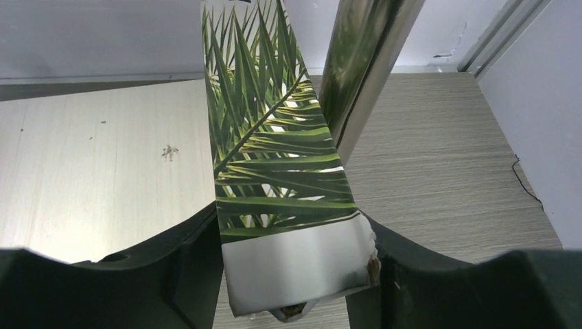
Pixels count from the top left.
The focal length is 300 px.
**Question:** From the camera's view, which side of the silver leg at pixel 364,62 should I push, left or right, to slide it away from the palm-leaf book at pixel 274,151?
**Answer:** left

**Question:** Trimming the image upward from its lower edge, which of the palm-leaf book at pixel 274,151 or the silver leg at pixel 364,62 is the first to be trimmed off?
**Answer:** the palm-leaf book

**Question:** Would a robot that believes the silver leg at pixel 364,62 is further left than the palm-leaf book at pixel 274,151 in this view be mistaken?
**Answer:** yes

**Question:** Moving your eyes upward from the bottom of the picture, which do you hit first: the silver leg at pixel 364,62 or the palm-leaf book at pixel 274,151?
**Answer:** the palm-leaf book

